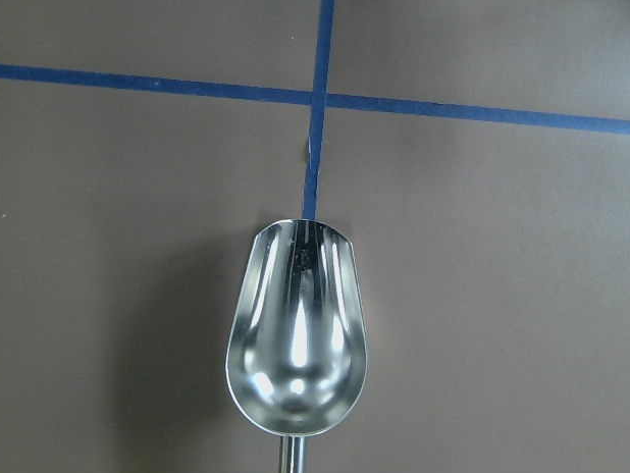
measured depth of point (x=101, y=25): 13.2 in
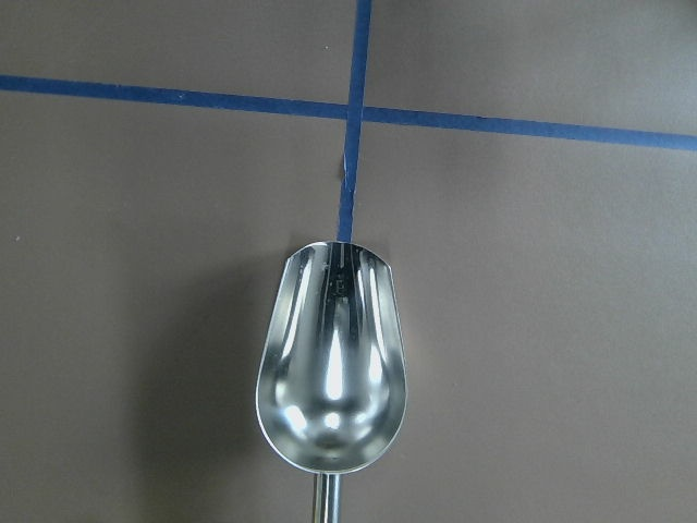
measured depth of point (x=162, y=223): 13.7 in
